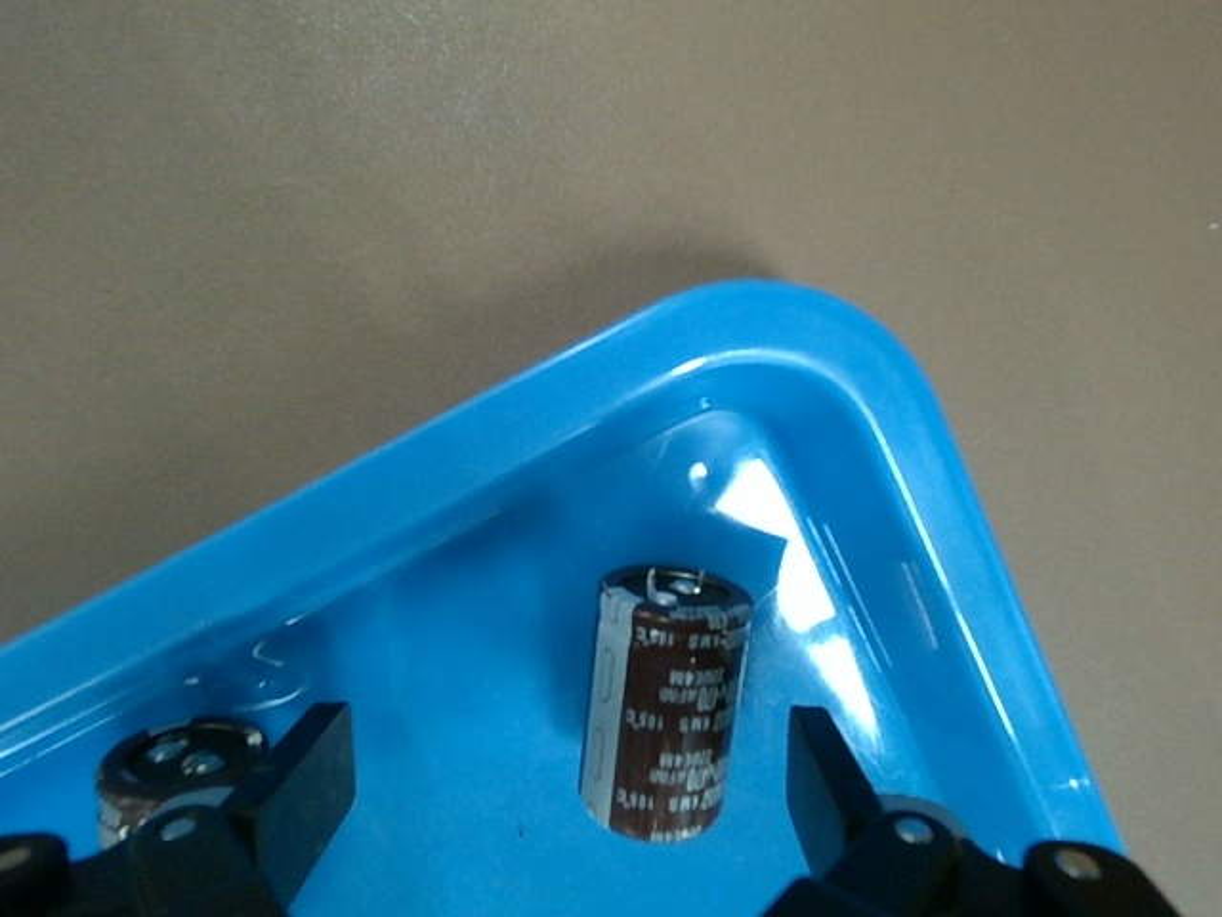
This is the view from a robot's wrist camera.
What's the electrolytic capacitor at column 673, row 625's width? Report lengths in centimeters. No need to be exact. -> About 3 centimeters
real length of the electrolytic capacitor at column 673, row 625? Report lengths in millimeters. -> About 52 millimeters
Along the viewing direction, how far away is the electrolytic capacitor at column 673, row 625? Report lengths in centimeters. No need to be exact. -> About 13 centimeters
